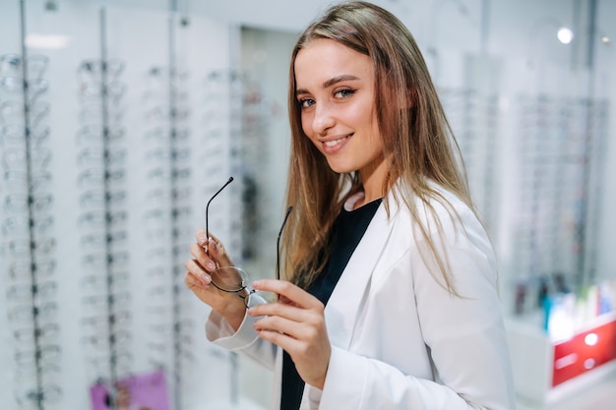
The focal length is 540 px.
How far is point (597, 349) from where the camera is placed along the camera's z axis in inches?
134

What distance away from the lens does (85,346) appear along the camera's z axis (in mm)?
2418

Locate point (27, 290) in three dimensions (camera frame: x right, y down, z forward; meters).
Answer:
(-1.17, 0.36, 2.25)

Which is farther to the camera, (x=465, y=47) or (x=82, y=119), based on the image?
(x=465, y=47)

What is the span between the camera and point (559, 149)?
3992mm

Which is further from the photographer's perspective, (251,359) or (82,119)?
(82,119)

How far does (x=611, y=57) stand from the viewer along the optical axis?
2.92m

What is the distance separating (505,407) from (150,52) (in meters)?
2.13

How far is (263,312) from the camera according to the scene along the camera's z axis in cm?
100

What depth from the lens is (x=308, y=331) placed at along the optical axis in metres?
0.94

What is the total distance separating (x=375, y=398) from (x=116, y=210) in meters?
1.80

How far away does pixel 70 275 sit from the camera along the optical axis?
236cm

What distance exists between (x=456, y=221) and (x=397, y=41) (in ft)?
1.43

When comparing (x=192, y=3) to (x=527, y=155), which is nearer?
(x=192, y=3)

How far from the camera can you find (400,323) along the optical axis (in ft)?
3.67

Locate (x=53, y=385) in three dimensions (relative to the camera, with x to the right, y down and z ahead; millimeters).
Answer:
(-1110, 790, 2354)

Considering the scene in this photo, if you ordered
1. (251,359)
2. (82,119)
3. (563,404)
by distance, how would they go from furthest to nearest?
(563,404) > (82,119) > (251,359)

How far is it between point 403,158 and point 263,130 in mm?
2370

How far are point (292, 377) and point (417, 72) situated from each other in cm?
81

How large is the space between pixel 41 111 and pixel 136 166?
1.53ft

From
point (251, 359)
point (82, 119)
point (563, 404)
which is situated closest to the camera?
point (251, 359)

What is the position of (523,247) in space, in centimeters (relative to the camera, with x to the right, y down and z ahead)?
(160, 31, 399)

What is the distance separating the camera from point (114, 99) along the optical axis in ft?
7.93
